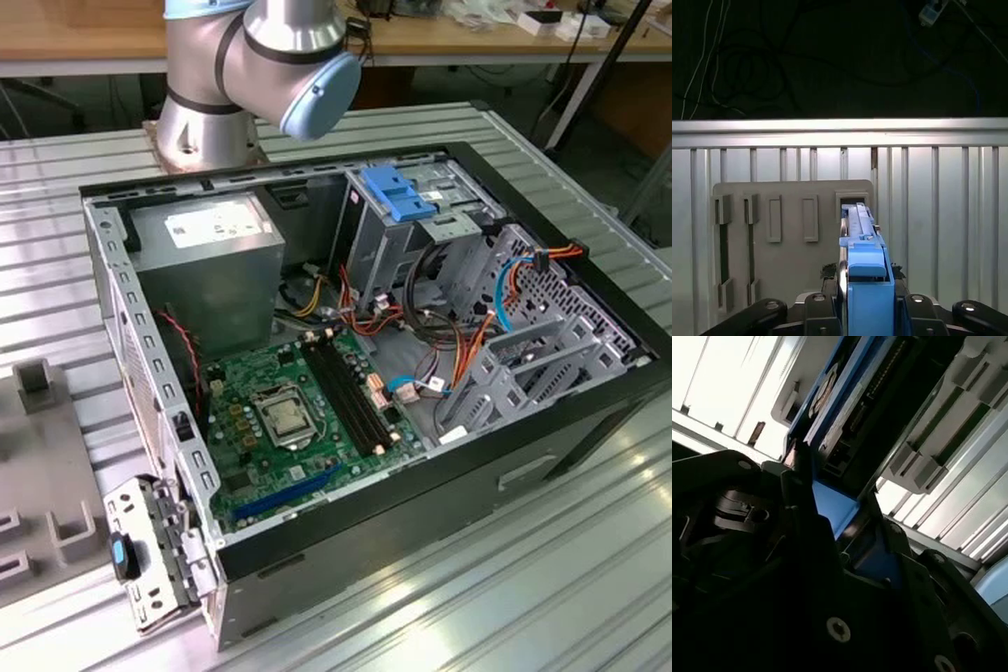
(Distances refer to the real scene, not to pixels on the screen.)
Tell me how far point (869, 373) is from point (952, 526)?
0.355 meters

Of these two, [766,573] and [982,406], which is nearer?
[766,573]

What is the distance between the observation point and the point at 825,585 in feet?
0.245

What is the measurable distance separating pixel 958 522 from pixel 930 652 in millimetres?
392

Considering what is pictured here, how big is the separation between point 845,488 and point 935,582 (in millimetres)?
51

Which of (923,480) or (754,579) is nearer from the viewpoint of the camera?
(754,579)

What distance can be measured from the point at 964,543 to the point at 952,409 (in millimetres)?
202

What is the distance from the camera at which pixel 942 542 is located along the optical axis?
1.491ft

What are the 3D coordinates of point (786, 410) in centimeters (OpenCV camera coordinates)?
(-5.1, -8.9, 30.0)

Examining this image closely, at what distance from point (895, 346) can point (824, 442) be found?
4.7 centimetres

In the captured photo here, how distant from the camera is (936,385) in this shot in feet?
0.404

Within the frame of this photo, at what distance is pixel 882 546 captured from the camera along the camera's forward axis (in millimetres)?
115

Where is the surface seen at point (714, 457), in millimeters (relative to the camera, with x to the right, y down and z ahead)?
(-41, -15, 101)

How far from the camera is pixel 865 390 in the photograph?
126mm

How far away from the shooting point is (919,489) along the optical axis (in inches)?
15.46

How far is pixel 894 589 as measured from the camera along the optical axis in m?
0.094

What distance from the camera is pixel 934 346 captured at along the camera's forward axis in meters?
0.118

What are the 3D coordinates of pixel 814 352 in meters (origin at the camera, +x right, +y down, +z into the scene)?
(-0.025, -0.147, 0.305)

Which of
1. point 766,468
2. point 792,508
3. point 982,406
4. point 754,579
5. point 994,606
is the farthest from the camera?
point 994,606

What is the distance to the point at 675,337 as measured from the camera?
0.956 feet

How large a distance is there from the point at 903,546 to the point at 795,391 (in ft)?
0.712

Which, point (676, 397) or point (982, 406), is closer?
point (676, 397)

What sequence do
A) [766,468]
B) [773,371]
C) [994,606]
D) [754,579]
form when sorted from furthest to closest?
[994,606] → [773,371] → [766,468] → [754,579]
